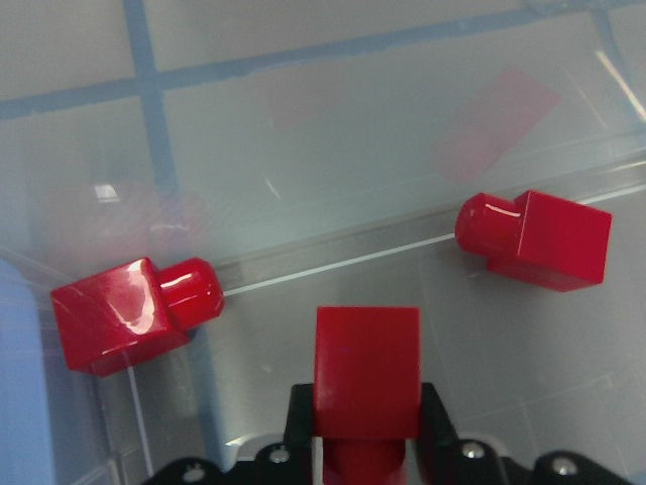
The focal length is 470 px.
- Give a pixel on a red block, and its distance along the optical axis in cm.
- column 366, row 372, 13.5 centimeters
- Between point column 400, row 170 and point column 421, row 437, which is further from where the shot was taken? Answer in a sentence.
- The more distant is point column 400, row 170.
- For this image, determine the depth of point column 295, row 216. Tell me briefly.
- Roughly 22.3 centimeters.
